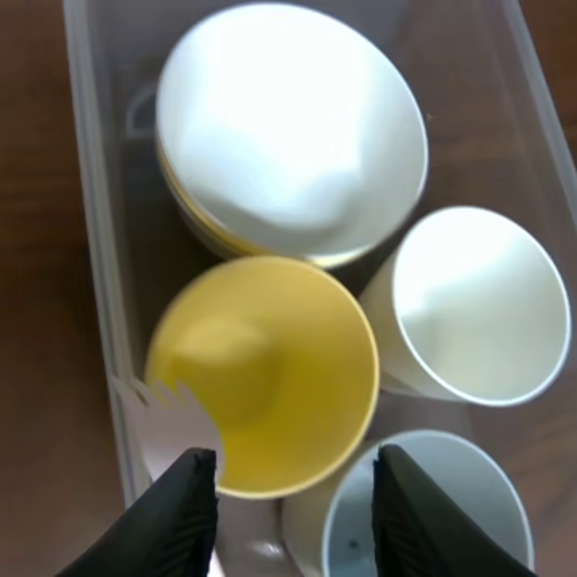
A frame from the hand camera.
Query: right of the claw: the white cup near 465,306?
Result: yep
Query: What's the distance to the white bowl near 290,127 from the camera position?
Result: Around 26.6 centimeters.
Query: how much left or right till im lined up with the white bowl near 290,127
Result: Looks like 0.5 centimeters to the right.
Query: In the direction the fingers point, how far is the white cup near 465,306 ahead of the jaws?
Result: About 15.0 centimeters along the axis.
